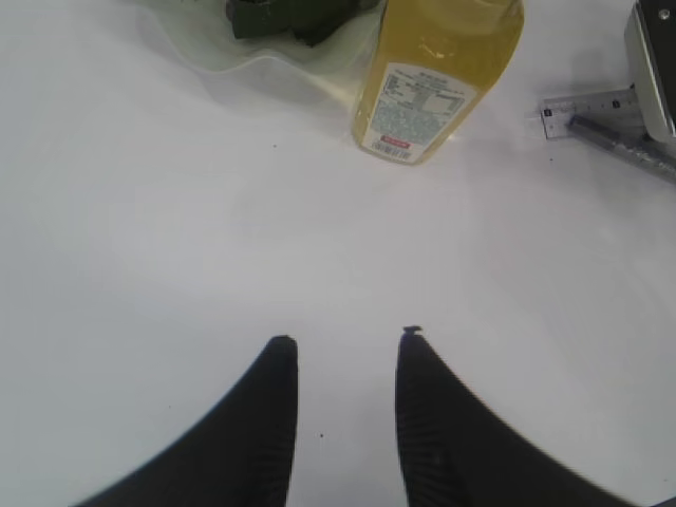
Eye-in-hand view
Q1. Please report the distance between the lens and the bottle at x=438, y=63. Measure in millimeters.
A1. 223 mm

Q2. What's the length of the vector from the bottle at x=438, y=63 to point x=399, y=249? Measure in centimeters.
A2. 14.4 cm

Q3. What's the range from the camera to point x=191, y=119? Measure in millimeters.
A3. 339 mm

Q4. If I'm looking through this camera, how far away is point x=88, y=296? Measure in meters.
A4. 0.317 m

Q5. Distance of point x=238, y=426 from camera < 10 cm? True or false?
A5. true

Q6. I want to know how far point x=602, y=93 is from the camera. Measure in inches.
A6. 14.6 in

